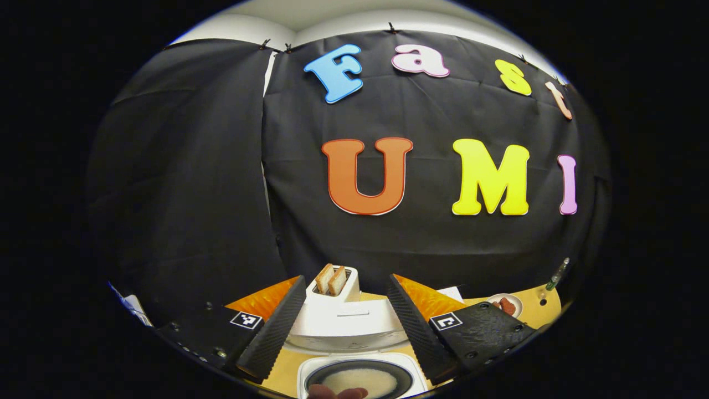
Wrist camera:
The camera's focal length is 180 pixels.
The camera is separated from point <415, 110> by 497 mm.
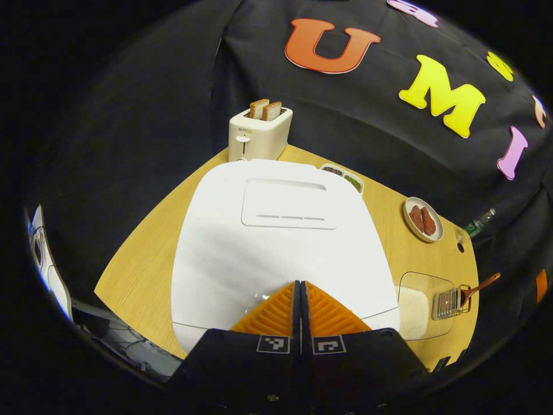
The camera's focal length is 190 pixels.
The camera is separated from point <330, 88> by 475 mm.
